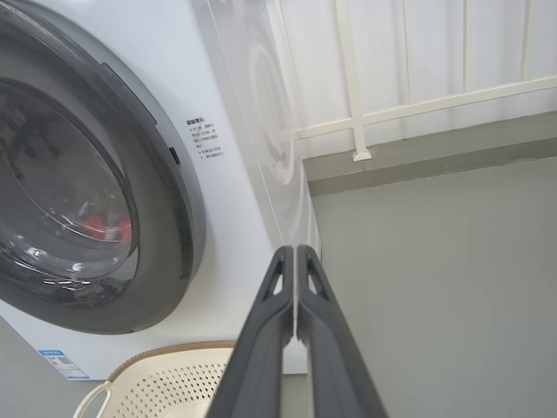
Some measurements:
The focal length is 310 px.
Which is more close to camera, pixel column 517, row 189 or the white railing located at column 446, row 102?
pixel column 517, row 189
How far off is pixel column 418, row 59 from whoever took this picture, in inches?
about 39.6 inches
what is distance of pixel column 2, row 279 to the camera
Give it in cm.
about 47.9 centimetres
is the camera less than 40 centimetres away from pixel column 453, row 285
nope
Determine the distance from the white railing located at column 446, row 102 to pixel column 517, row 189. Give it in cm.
about 37.7 centimetres
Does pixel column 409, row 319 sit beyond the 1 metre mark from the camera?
nope
